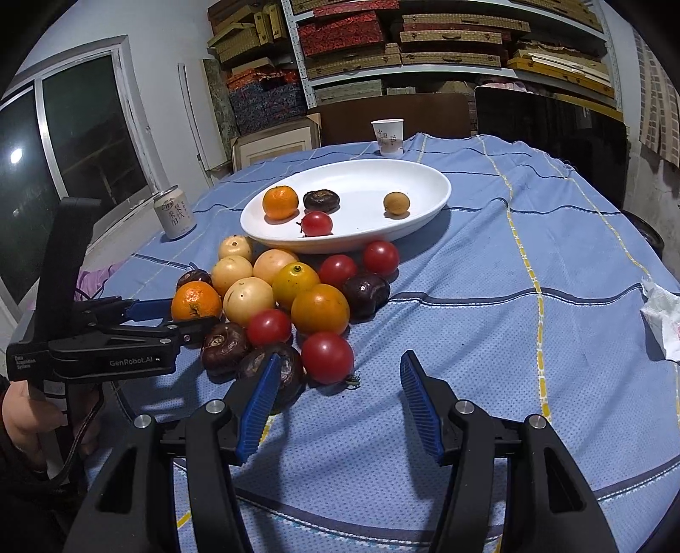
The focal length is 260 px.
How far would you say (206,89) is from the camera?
3.806ft

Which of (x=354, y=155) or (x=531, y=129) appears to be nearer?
(x=354, y=155)

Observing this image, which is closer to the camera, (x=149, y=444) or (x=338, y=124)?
(x=149, y=444)

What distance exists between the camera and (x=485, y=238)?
0.230m

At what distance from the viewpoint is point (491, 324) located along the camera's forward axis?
6.02 inches

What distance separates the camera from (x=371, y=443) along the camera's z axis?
0.368 ft

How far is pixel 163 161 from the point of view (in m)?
1.101

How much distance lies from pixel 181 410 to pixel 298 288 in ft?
0.410

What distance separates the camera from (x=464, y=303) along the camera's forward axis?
0.577 feet

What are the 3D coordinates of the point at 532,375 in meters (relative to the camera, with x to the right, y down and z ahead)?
(0.113, 0.050, 0.118)

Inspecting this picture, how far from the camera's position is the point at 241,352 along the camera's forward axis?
0.531 feet

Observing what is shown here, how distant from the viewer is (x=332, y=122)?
1.259m

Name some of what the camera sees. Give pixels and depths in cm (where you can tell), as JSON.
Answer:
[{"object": "drink can", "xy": [174, 213], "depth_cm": 38.0}, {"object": "big orange", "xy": [196, 300], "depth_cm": 18.1}, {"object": "crumpled tissue", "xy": [663, 315]}, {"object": "paper cup", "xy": [388, 136], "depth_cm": 49.8}, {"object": "dark fruit", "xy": [289, 374], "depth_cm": 13.7}, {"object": "white oval plate", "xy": [425, 179], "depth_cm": 31.4}]

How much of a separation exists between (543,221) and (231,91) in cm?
196.6

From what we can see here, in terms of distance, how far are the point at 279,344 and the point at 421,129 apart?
139.3 cm

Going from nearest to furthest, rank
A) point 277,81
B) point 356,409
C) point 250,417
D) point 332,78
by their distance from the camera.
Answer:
point 250,417 < point 356,409 < point 332,78 < point 277,81

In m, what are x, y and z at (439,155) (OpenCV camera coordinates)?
(0.212, -0.293, 0.489)

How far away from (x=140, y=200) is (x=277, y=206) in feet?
4.519
